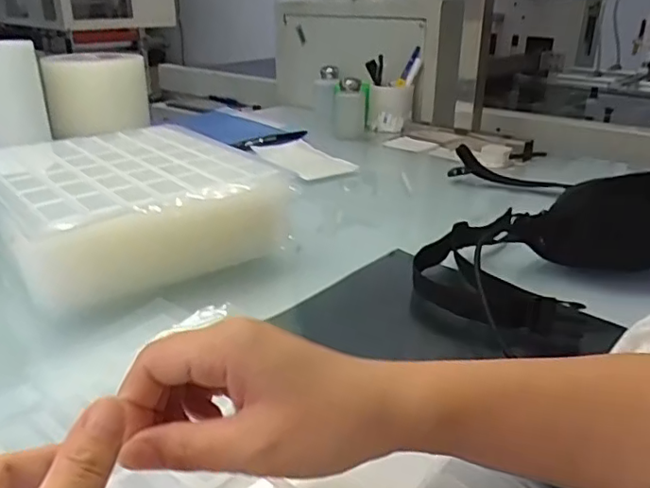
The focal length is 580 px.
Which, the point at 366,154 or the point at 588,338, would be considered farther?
the point at 366,154

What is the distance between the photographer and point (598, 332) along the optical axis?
0.47 m

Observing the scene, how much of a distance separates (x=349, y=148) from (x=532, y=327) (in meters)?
0.73

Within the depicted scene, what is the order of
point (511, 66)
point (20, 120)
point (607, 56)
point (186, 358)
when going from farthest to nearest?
point (511, 66)
point (607, 56)
point (20, 120)
point (186, 358)

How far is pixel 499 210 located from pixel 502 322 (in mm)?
446

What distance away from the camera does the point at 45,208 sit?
0.46 metres

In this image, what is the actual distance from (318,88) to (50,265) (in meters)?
1.02

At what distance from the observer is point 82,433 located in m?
0.22

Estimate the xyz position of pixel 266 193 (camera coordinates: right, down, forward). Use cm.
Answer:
(-5.5, -4.8, 54.9)

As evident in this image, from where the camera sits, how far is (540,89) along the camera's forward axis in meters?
1.86

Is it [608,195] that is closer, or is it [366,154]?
[608,195]

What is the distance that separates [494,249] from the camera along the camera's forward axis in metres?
0.60

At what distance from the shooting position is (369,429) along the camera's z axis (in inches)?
9.78

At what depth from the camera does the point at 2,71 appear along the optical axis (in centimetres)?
85.9

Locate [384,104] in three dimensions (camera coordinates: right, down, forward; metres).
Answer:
(0.127, -0.300, 1.244)

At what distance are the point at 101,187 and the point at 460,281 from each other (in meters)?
0.35

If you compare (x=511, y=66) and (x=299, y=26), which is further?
(x=511, y=66)

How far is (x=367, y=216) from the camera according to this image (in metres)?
1.41

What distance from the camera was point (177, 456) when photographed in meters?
0.24

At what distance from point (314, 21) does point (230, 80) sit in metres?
0.57

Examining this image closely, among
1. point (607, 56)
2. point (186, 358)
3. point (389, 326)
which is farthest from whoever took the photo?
point (607, 56)

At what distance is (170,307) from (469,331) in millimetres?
253

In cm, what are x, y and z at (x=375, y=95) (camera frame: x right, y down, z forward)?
(10.8, -31.5, 123.0)
